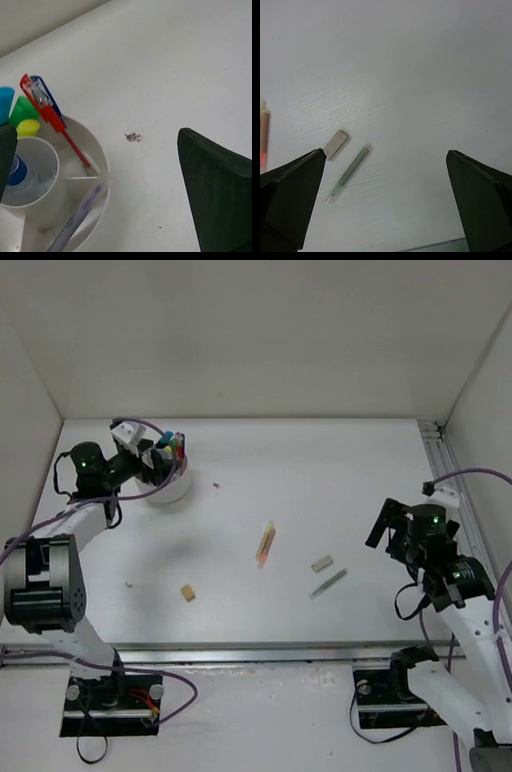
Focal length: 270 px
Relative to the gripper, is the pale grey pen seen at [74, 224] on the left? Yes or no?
yes
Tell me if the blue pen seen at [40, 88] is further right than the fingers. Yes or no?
no
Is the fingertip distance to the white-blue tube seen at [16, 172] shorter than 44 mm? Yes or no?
no
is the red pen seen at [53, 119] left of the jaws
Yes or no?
yes
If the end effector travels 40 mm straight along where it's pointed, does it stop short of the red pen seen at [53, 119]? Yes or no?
yes
